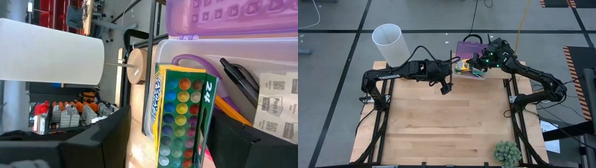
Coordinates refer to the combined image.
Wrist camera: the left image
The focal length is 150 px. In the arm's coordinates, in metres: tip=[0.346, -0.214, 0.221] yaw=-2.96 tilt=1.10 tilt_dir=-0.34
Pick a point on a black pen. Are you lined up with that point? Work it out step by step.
Black pen: pixel (239, 76)
Going straight down, the gripper lands at: (217, 108)
Error right in the image ≈ 0.018 m
Error up in the image ≈ 0.027 m
Image right, in the arm's axes = (cos(yaw), sin(yaw)) = (cos(-2.96), sin(-2.96)) = (-0.984, -0.181)
Image up, in the arm's axes = (-sin(yaw), cos(yaw)) = (0.181, -0.984)
Move = error right * image right + error up * image up = 0.018 * (-0.984, -0.181) + 0.027 * (0.181, -0.984) = (-0.013, -0.030) m
New position = tip + move = (0.346, -0.214) + (-0.013, -0.030) = (0.333, -0.244) m
Distance to move = sqrt((-0.013)^2 + (-0.030)^2) = 0.033 m
Lined up (within 0.02 m)? 0.033 >= 0.02, so no
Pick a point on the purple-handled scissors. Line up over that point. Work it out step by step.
Purple-handled scissors: pixel (198, 63)
Going straight down, the gripper lands at: (217, 108)
Error right in the image ≈ -0.024 m
Error up in the image ≈ 0.048 m
Image right, in the arm's axes = (cos(yaw), sin(yaw)) = (cos(-2.96), sin(-2.96)) = (-0.984, -0.181)
Image up, in the arm's axes = (-sin(yaw), cos(yaw)) = (0.181, -0.984)
Move = error right * image right + error up * image up = -0.024 * (-0.984, -0.181) + 0.048 * (0.181, -0.984) = (0.032, -0.043) m
New position = tip + move = (0.346, -0.214) + (0.032, -0.043) = (0.378, -0.257) m
Distance to move = sqrt(0.032^2 + (-0.043)^2) = 0.054 m
Lined up before moving (within 0.02 m)? 0.054 >= 0.02, so no
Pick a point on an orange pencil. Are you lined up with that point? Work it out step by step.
Orange pencil: pixel (233, 112)
Going straight down, the gripper lands at: (217, 108)
Error right in the image ≈ 0.015 m
Error up in the image ≈ -0.004 m
Image right, in the arm's axes = (cos(yaw), sin(yaw)) = (cos(-2.96), sin(-2.96)) = (-0.984, -0.181)
Image up, in the arm's axes = (-sin(yaw), cos(yaw)) = (0.181, -0.984)
Move = error right * image right + error up * image up = 0.015 * (-0.984, -0.181) + (-0.004) * (0.181, -0.984) = (-0.015, 0.001) m
New position = tip + move = (0.346, -0.214) + (-0.015, 0.001) = (0.331, -0.213) m
Distance to move = sqrt((-0.015)^2 + 0.001^2) = 0.015 m
Lined up (within 0.02 m)? 0.015 < 0.02, so yes
